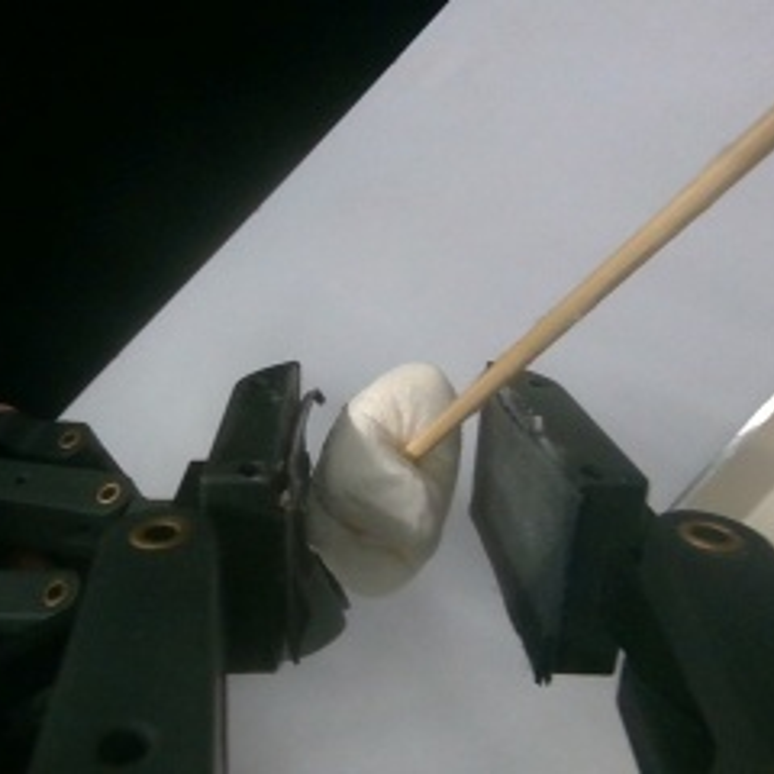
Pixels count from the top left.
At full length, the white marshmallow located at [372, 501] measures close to 3 centimetres.
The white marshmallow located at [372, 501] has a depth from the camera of 9 centimetres.
